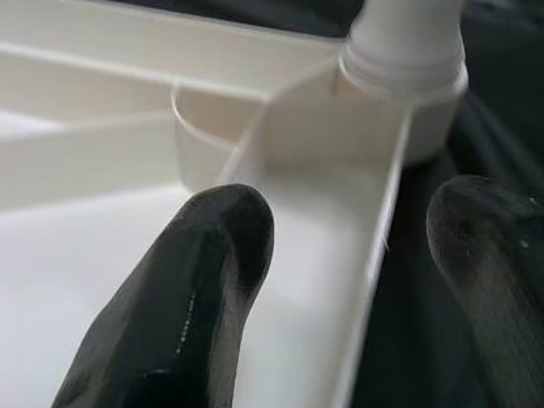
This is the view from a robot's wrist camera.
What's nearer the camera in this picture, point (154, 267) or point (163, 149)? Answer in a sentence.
I'd say point (154, 267).

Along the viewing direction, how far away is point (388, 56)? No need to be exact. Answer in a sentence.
Point (388, 56) sits about 0.21 m away.

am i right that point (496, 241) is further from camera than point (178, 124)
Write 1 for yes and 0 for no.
0

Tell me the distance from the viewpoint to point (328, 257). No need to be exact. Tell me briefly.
0.19 m or so.

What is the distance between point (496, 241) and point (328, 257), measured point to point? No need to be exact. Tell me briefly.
~0.12 m

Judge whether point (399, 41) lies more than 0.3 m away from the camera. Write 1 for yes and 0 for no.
0

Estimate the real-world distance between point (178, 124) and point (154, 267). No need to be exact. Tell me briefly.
Estimated: 0.14 m.

